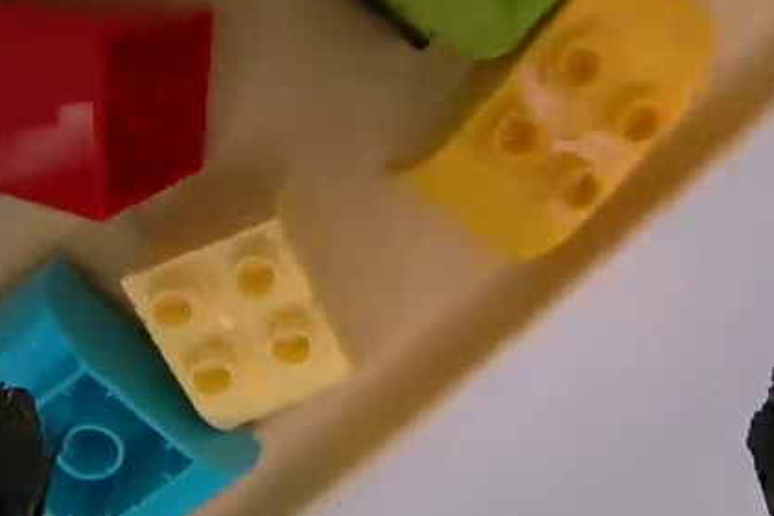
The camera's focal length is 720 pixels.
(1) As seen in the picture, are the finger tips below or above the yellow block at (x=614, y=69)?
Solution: Below.
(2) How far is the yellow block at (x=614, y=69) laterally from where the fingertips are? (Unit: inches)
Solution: 1.7 inches right.
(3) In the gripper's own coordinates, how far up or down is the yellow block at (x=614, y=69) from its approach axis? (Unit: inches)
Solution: 1.2 inches up.
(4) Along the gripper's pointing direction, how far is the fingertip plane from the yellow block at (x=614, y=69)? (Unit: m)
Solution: Approx. 0.059 metres.
